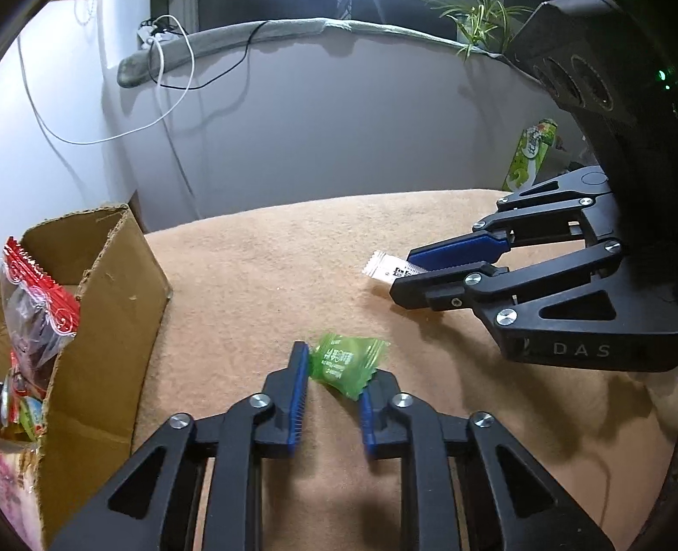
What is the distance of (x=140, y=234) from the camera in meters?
0.109

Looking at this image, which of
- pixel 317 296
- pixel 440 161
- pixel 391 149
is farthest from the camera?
pixel 440 161

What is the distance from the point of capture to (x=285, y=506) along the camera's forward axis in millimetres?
76

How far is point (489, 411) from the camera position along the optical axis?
0.349 feet

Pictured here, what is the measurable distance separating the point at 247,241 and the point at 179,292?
0.058 meters

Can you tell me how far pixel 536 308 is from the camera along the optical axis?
0.067 meters

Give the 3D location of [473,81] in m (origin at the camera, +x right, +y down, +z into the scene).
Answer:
(0.348, -0.495, 0.480)

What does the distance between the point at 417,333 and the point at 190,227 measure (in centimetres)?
17.6

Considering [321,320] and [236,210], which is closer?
[321,320]

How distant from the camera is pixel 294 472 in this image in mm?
87

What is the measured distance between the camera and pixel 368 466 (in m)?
0.091

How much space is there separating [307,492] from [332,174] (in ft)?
2.060

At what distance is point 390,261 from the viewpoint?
15.1 centimetres

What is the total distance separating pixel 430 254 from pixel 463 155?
686mm

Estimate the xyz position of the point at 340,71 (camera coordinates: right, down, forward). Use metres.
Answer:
(0.007, -0.421, 0.430)

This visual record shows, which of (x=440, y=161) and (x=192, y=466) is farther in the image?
(x=440, y=161)

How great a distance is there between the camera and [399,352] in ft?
0.418
